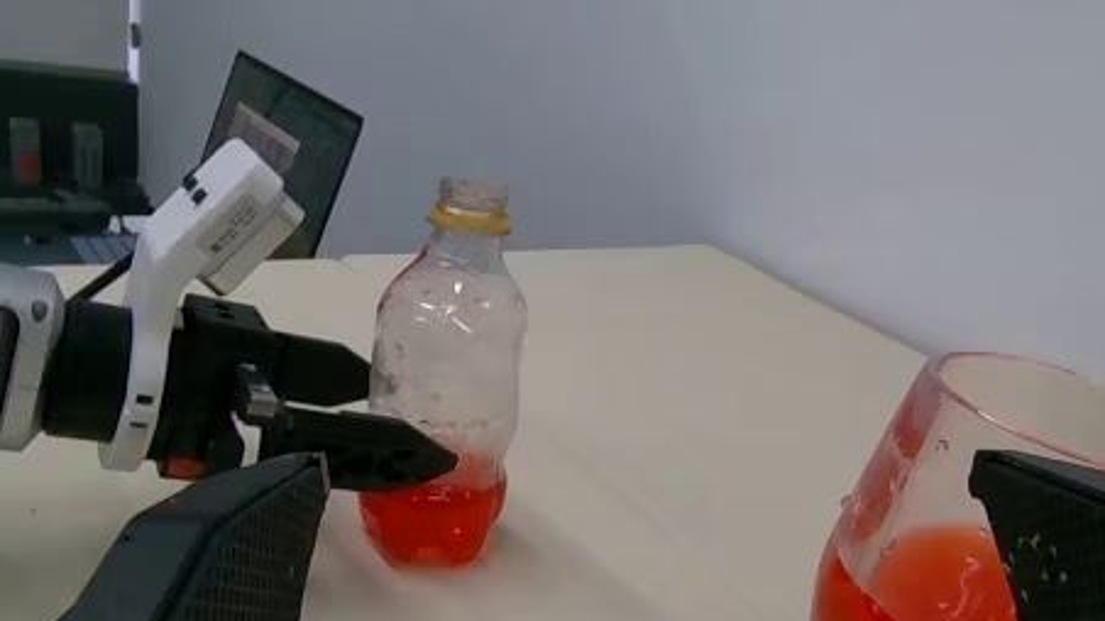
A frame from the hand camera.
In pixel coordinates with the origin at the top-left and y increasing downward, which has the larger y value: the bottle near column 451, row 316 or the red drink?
the red drink
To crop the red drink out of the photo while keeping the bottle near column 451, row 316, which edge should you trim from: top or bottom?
bottom
